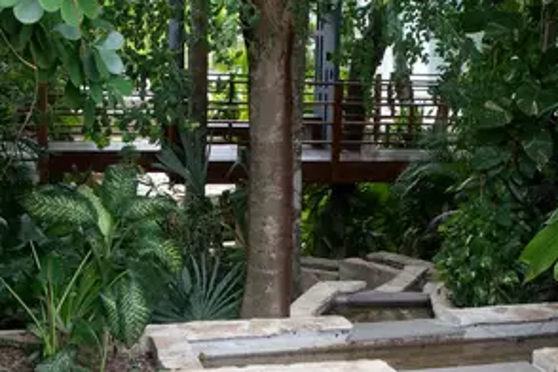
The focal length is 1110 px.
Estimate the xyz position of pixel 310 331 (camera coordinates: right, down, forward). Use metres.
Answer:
(0.16, 0.76, 5.80)

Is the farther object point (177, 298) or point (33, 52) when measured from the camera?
point (177, 298)

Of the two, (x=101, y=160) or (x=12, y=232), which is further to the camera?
(x=101, y=160)

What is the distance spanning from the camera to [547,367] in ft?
17.5

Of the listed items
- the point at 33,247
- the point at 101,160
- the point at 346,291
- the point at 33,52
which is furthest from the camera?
the point at 101,160

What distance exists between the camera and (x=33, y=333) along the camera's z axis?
5.41 m

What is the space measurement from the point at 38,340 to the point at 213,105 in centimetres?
448

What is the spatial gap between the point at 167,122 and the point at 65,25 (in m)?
3.21

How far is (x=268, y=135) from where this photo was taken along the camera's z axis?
19.8 feet

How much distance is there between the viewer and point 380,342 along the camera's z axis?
590 centimetres

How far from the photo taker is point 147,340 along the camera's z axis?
18.4ft

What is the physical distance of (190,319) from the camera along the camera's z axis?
6.27 meters

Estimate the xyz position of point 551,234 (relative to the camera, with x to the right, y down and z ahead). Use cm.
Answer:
(117, 21, 470)

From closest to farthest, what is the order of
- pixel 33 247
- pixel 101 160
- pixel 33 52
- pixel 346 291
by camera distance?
pixel 33 52
pixel 33 247
pixel 346 291
pixel 101 160

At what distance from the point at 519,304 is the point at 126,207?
97.0 inches

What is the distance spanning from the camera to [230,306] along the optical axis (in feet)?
21.0

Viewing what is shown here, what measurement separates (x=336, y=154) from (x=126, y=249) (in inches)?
180

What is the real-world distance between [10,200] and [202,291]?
1188 mm

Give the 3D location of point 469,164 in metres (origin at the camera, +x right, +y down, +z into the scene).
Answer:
(1.16, -0.13, 6.73)

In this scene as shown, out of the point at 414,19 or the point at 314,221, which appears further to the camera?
the point at 314,221

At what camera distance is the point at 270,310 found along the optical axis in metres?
6.18

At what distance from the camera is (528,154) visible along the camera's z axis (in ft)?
21.5

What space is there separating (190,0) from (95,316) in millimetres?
1893
